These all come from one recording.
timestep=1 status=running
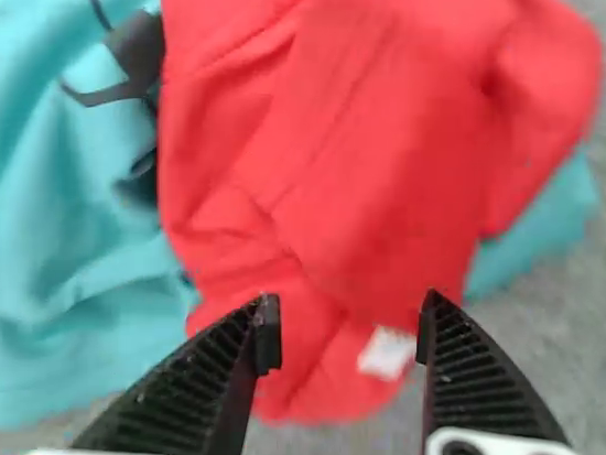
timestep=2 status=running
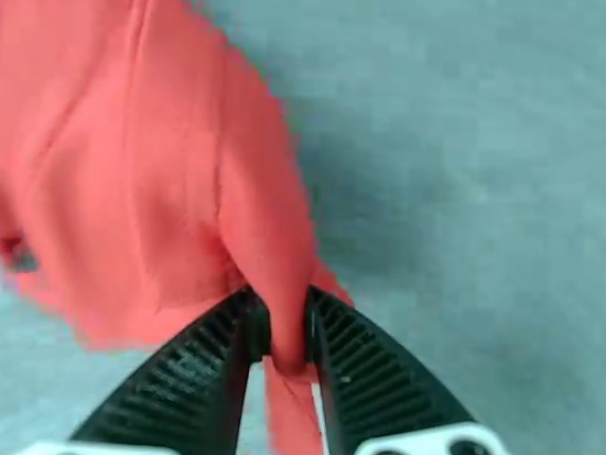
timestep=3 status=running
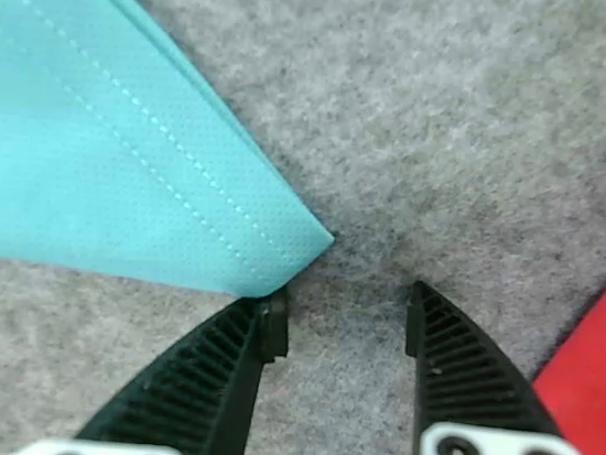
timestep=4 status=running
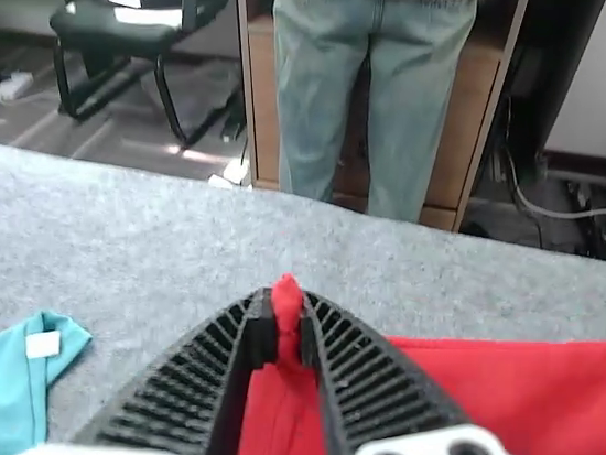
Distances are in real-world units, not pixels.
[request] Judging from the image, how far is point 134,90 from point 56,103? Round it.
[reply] About 29 centimeters apart.
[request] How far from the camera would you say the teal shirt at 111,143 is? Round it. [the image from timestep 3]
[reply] About 10 centimeters from the camera.
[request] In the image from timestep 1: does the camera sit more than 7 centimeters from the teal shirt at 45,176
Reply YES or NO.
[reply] YES
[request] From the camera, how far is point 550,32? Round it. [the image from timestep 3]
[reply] The depth is 10 centimeters.
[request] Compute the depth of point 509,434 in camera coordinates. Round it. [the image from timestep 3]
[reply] Point 509,434 sits about 8 centimeters away.
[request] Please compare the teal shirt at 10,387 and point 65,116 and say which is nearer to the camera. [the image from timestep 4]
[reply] The teal shirt at 10,387 is the nearer one.
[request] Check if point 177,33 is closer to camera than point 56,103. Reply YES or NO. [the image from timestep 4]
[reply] YES
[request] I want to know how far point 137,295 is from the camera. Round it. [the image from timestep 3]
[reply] That's 12 centimeters.
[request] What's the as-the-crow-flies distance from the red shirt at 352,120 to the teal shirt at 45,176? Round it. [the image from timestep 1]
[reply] Somewhere around 9 centimeters.
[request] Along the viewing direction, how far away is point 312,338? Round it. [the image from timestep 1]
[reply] Roughly 16 centimeters from the viewpoint.
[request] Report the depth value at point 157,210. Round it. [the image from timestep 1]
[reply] About 16 centimeters.
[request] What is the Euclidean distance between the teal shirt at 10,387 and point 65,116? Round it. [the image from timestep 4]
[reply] 180 centimeters or so.
